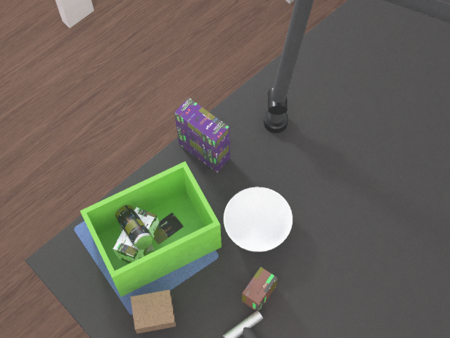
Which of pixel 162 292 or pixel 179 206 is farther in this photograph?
pixel 179 206

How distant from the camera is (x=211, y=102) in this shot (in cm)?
333.4

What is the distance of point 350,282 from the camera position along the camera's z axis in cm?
215.7

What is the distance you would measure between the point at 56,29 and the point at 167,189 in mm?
1571

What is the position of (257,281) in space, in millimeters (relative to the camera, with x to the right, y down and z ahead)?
(84, 288, 2080)

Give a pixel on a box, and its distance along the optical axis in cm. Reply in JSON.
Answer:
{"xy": [152, 311], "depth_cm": 208.1}

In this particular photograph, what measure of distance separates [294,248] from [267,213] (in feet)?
0.408

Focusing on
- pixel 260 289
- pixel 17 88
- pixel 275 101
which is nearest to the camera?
pixel 260 289

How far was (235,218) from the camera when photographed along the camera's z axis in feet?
7.295

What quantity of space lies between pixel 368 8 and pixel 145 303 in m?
1.157

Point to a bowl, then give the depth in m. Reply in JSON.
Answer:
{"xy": [258, 219], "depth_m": 2.232}

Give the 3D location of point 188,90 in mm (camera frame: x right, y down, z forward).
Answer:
(-150, -325, 3360)

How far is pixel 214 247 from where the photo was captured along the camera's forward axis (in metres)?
2.178

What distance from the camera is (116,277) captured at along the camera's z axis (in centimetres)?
200.8

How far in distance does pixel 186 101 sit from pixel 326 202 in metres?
0.479

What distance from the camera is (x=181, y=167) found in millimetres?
2117

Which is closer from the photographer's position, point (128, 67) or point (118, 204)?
point (118, 204)

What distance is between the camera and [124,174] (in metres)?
3.202

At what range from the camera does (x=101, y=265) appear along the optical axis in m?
2.184
